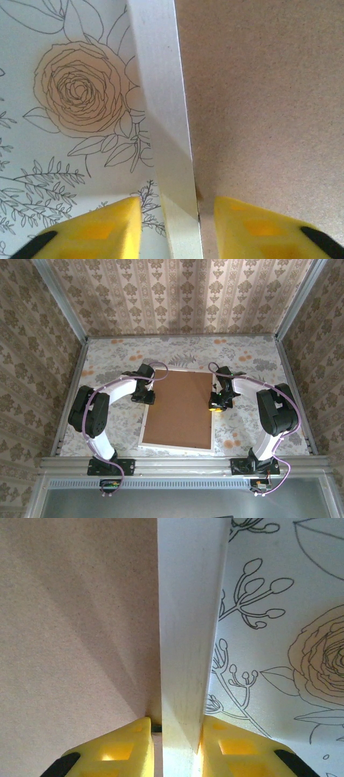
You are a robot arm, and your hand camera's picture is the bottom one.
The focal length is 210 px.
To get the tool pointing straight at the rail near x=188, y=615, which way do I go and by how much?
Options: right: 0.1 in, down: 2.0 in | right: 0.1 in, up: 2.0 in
right: 0.1 in, up: 2.0 in
